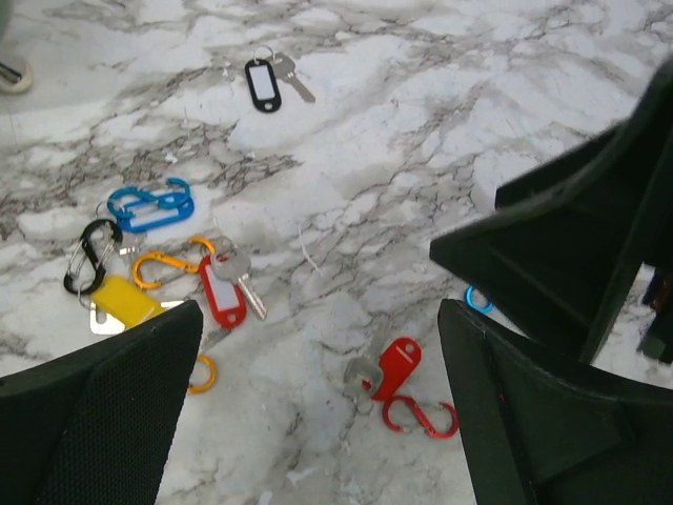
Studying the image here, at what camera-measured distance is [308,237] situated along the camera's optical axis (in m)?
0.290

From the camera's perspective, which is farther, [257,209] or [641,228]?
[257,209]

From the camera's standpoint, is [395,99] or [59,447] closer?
[59,447]

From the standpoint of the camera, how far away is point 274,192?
0.296m

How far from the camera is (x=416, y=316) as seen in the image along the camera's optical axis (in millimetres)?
288

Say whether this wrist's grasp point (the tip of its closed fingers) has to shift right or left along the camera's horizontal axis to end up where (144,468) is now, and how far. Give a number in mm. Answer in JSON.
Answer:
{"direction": "left", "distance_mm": 42}

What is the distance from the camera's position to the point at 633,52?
44.2 cm

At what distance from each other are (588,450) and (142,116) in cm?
32.0

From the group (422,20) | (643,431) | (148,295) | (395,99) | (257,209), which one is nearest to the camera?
(643,431)

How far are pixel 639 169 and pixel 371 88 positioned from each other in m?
0.273

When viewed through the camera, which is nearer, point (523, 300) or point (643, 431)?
point (643, 431)

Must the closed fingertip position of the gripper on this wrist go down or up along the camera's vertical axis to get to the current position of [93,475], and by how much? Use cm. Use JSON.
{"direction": "down", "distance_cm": 2.5}

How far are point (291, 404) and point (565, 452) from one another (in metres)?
0.203

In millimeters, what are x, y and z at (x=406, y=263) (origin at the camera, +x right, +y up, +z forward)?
(48, -4, 300)

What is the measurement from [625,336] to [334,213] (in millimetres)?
247

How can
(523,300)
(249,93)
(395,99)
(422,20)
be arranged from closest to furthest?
(523,300) → (249,93) → (395,99) → (422,20)

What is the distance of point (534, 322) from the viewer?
155mm

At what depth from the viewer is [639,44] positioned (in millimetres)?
449

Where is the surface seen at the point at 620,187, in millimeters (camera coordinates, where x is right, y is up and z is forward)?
(76, 19, 110)

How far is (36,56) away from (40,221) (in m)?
0.129

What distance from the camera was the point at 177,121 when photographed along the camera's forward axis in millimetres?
297

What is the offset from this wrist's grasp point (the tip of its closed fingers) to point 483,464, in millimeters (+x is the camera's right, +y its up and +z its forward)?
(45, -36, -42)

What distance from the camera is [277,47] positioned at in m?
0.339

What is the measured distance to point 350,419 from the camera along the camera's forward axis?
0.256m

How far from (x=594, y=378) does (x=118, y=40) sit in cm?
36.9

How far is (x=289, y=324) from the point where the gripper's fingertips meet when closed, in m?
0.123

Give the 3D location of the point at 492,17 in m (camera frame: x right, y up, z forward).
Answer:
(0.153, 0.242, 0.410)
